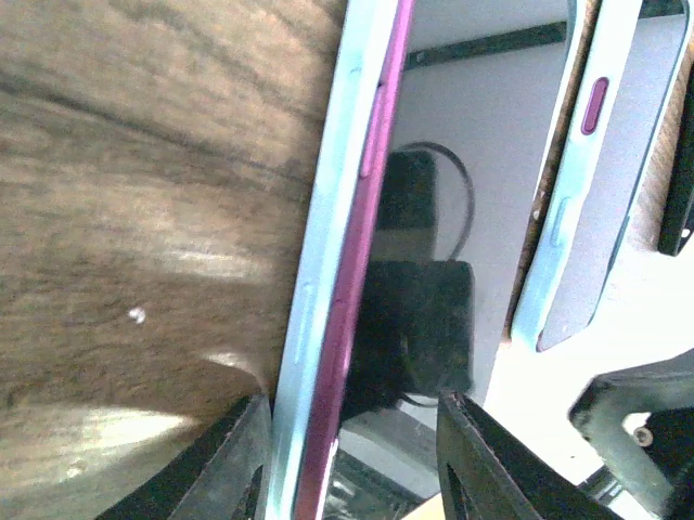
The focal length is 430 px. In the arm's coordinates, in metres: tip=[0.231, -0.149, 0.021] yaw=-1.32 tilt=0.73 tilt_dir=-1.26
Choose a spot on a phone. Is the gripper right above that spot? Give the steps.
Phone: pixel (605, 159)
Going straight down, the gripper lands at: (338, 405)
Error right in the picture: about 0.145 m
Error up in the picture: about 0.040 m
Picture right, in the arm's axes = (cos(yaw), sin(yaw)) = (cos(-1.32), sin(-1.32)) = (0.248, -0.969)
Picture up, in the arm's axes = (-sin(yaw), cos(yaw)) = (0.969, 0.248)
Move = error right * picture right + error up * picture up = 0.145 * (0.248, -0.969) + 0.040 * (0.969, 0.248) = (0.075, -0.131) m
Goal = tip + move = (0.231, -0.149) + (0.075, -0.131) = (0.306, -0.280) m
Distance to move = sqrt(0.075^2 + (-0.131)^2) = 0.151 m
Lined up (within 0.02 m)? 0.151 >= 0.02, so no
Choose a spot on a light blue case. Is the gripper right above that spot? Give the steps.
Light blue case: pixel (370, 18)
Going straight down, the gripper lands at: (338, 405)
Error right in the picture: about 0.012 m
Error up in the picture: about 0.080 m
Picture right, in the arm's axes = (cos(yaw), sin(yaw)) = (cos(-1.32), sin(-1.32)) = (0.248, -0.969)
Picture up, in the arm's axes = (-sin(yaw), cos(yaw)) = (0.969, 0.248)
Move = error right * picture right + error up * picture up = 0.012 * (0.248, -0.969) + 0.080 * (0.969, 0.248) = (0.080, 0.008) m
Goal = tip + move = (0.231, -0.149) + (0.080, 0.008) = (0.311, -0.141) m
Distance to move = sqrt(0.080^2 + 0.008^2) = 0.080 m
Lined up (within 0.02 m)? 0.080 >= 0.02, so no
